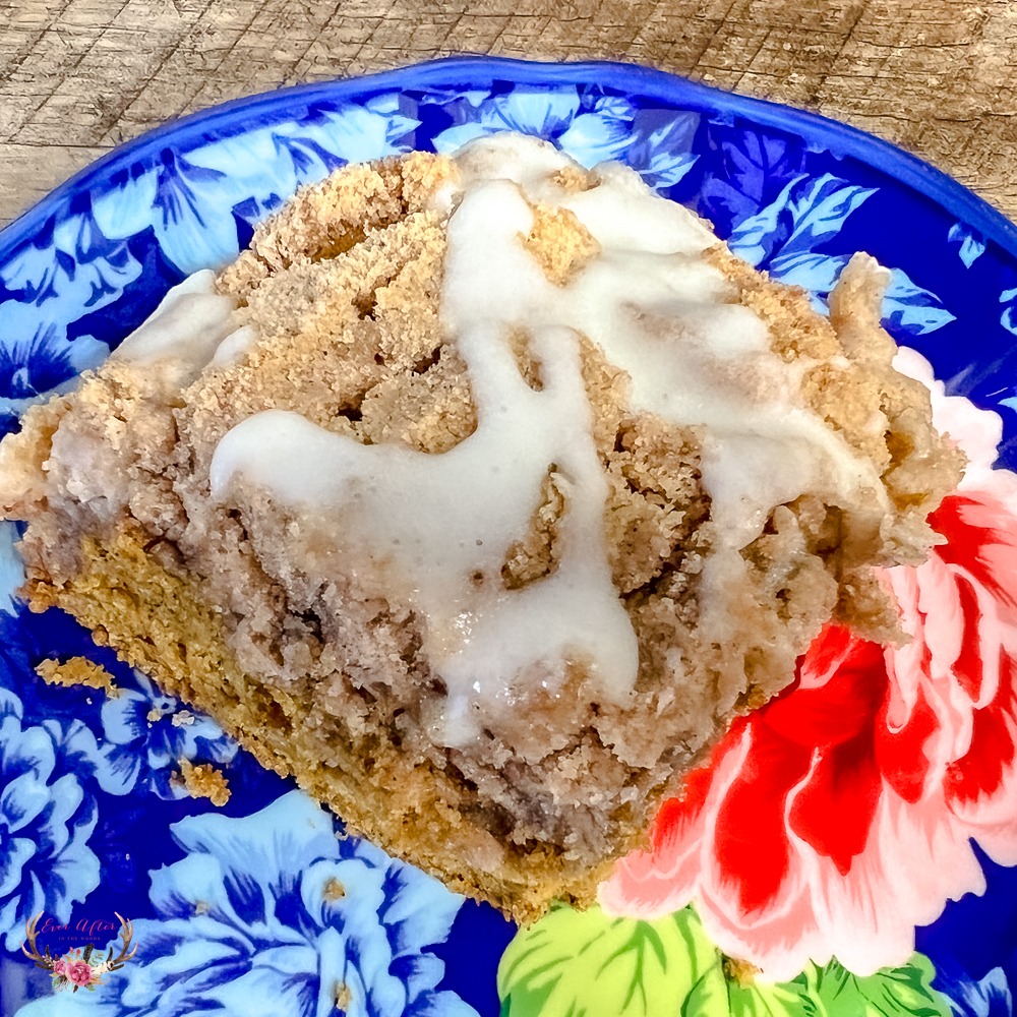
Let me know the length of the cake base layer. Give it in centimetres. Answer in a sentence. That's around 8.4 centimeters.
how big is the golden cake crumb at x=77, y=674 lengthwise
Give it in centimetres. Tell me briefly. Approximately 1.1 centimeters.
